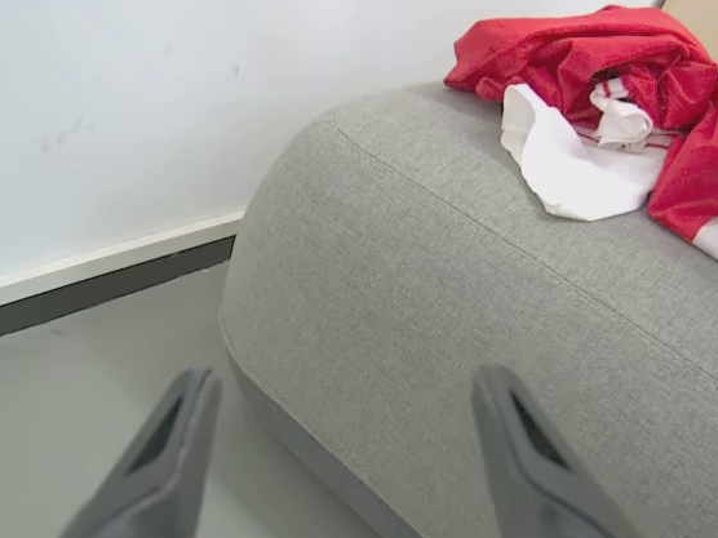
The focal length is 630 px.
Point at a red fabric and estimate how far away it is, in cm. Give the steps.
Position in the image: (550, 54)
Endpoints: (581, 16), (581, 127)
Size in pixels = 127 − 16 = 111 px
Actual size ≈ 7.2 cm
Distance = focal length × actual size ÷ size in pixels = 630 × 7.2 ÷ 111 = 40.9 cm
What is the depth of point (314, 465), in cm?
54.6
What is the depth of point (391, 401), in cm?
44.1
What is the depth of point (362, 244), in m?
0.428
